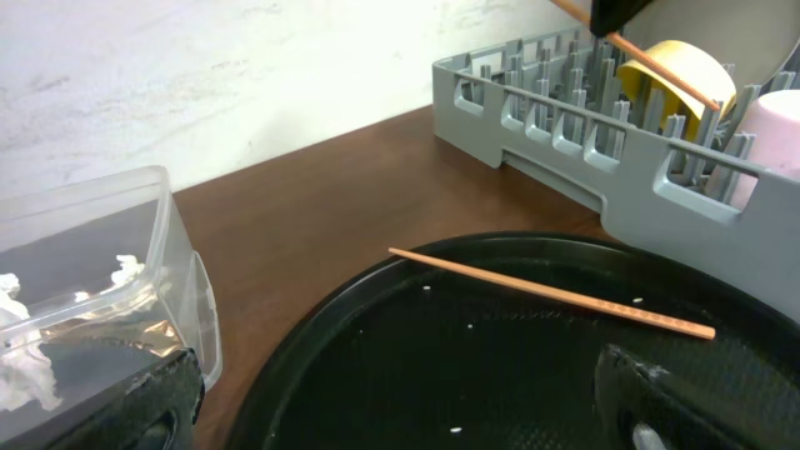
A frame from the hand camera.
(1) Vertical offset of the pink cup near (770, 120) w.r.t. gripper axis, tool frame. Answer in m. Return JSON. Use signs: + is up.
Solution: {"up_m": 0.010}
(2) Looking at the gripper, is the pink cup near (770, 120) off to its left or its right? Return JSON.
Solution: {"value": "right"}
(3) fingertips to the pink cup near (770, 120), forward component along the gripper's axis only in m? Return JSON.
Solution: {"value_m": 0.239}
